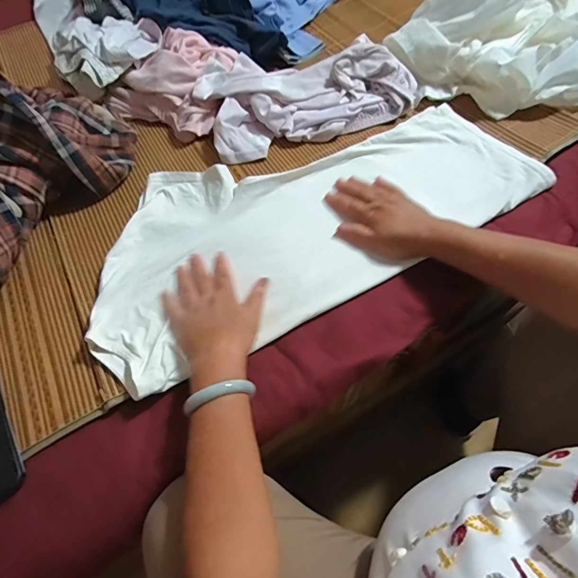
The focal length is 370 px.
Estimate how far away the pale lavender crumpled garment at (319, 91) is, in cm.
65.0
